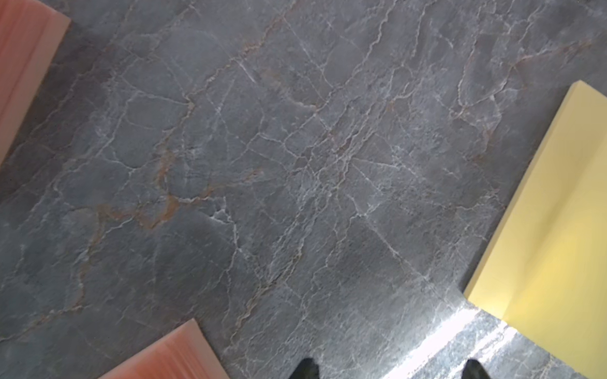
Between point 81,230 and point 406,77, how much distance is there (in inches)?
5.59

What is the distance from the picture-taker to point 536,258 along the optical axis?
13.0cm

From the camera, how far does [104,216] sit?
15.9cm

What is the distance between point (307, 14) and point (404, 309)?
0.404 feet

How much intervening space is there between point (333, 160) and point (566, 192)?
10.1cm

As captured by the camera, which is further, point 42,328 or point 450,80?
point 42,328

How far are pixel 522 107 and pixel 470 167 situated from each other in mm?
34

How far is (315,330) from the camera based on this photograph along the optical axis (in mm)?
149

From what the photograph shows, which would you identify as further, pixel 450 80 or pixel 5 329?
pixel 5 329

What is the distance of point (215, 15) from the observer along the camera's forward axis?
0.150 meters

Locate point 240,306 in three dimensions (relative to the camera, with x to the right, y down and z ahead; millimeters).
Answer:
(-23, 45, 153)

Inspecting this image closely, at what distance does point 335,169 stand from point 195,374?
87 mm

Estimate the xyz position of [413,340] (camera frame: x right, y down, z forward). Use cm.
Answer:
(4.8, 6.1, 14.3)

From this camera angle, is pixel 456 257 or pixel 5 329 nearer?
pixel 456 257

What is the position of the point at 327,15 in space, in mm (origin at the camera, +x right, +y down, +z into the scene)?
(11, -68, 144)

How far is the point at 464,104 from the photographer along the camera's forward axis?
13.7 centimetres

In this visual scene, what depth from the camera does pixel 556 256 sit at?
0.411 ft

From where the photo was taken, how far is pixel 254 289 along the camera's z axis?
15.2cm

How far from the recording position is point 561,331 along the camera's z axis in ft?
0.392

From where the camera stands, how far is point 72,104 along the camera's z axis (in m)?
0.159

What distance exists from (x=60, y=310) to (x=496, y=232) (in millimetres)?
178
